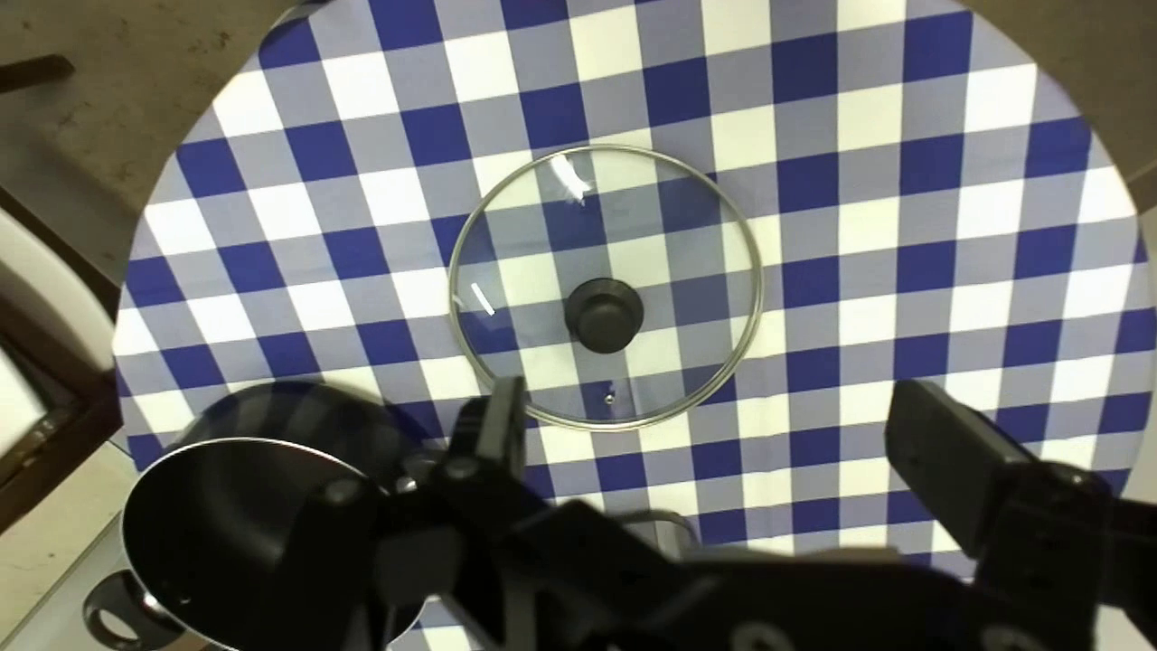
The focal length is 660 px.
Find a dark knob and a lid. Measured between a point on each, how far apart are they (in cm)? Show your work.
Dark knob: pixel (604, 306), depth ≈ 47.4 cm
Lid: pixel (608, 269), depth ≈ 52.1 cm
Offset across the image ≈ 3.0 cm
Depth offset = 52.1 - 47.4 = 4.7 cm
Distance = √(offset across the image² + depth offset²) = √(3.0² + 4.7²) = 5.6 cm
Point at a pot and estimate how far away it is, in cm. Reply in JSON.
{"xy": [286, 437], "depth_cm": 49.0}
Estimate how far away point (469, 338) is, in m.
0.551
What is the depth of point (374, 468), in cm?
49.5
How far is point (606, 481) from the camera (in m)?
0.613
